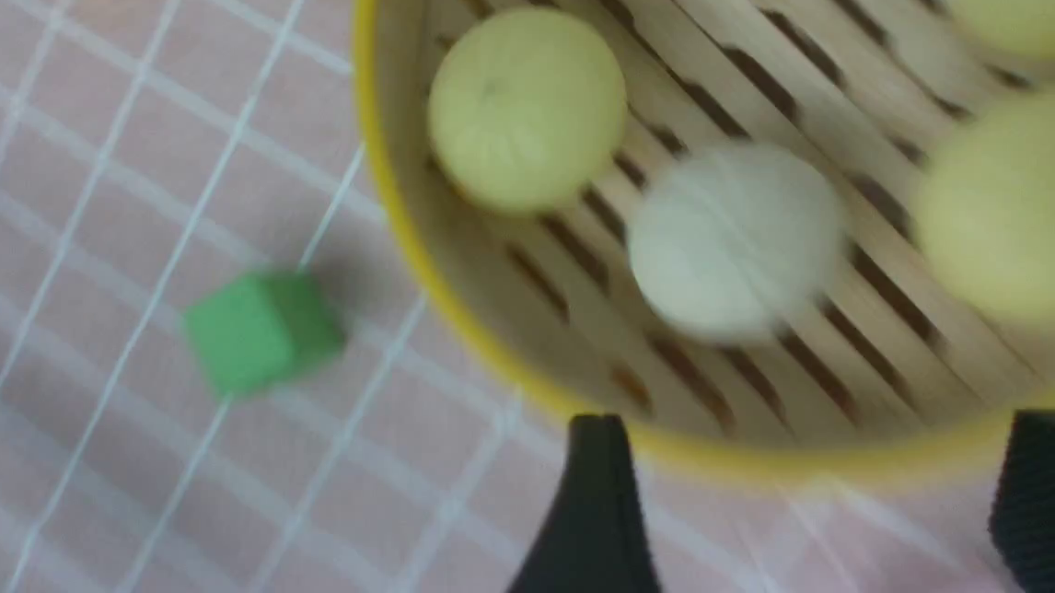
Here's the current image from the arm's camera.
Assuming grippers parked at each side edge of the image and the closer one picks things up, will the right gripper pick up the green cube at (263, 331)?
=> no
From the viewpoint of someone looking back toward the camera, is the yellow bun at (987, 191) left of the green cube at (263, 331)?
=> yes
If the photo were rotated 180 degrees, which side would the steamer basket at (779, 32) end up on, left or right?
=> left
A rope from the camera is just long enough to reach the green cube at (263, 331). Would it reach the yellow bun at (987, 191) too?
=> yes
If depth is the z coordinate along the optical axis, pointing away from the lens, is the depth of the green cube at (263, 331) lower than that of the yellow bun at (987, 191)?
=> no
